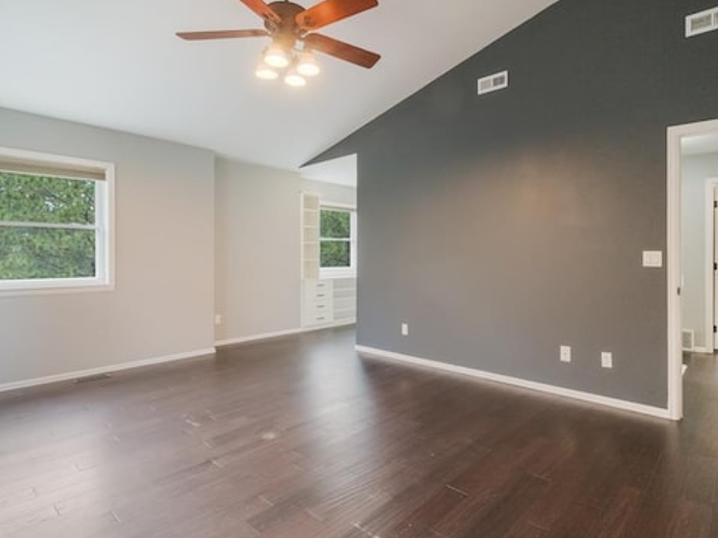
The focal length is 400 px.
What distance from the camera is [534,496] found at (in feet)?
6.97

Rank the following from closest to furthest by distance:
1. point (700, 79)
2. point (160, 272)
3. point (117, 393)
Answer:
point (700, 79)
point (117, 393)
point (160, 272)

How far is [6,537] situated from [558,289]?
390 centimetres

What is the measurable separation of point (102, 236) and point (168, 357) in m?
1.59

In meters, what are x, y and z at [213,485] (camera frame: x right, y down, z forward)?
(-0.79, 1.20, 2.37)

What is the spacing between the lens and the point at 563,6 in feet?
11.3

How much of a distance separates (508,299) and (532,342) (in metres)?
0.45

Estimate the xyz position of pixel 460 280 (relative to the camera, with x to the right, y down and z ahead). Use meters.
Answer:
(1.12, 0.11, 4.32)

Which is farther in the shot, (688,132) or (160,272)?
(160,272)

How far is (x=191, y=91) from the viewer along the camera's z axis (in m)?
4.02

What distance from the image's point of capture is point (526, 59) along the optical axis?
3.71 m

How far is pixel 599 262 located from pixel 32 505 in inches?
161

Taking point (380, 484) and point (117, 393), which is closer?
point (380, 484)

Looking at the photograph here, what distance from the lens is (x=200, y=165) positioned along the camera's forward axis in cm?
529

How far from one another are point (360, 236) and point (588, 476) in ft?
12.2

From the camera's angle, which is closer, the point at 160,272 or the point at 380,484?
the point at 380,484

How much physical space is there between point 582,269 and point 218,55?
3.72m

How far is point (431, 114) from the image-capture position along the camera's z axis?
4.51m

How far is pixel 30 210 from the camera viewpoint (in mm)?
4251

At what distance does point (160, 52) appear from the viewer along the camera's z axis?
11.2 ft

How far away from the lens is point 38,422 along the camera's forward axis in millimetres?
3338

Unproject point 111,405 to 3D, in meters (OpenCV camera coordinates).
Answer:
(-2.08, 1.15, 3.65)

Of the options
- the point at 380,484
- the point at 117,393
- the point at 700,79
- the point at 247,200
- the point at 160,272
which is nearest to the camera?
the point at 380,484
